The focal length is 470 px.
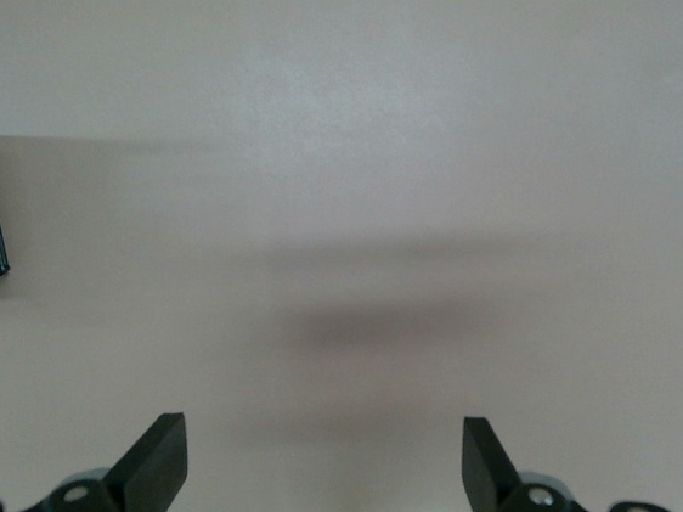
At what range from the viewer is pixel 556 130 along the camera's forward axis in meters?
0.512

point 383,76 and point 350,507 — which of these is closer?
point 383,76

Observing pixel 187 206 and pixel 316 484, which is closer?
pixel 187 206

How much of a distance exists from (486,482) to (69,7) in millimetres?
600

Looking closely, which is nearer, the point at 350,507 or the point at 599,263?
the point at 599,263

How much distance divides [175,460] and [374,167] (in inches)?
16.63

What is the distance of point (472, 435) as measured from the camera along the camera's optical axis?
13.6 centimetres

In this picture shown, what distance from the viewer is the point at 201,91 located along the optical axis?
51.7 centimetres

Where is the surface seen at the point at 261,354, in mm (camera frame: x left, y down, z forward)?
(95, 118, 566)

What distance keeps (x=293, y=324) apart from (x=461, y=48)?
1.186 ft

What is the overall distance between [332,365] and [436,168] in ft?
0.858

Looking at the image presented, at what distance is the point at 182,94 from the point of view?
0.518 meters

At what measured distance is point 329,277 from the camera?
0.548 meters

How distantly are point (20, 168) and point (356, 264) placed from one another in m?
0.394

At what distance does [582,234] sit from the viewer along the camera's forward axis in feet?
1.741

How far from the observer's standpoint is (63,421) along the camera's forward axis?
0.589m

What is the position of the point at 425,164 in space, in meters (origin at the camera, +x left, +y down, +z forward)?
(-0.095, -0.102, 0.523)

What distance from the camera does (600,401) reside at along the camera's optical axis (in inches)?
22.22

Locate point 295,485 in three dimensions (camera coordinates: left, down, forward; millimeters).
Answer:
(57, 291, 595)

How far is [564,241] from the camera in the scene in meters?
0.533

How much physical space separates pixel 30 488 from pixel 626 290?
2.547 ft
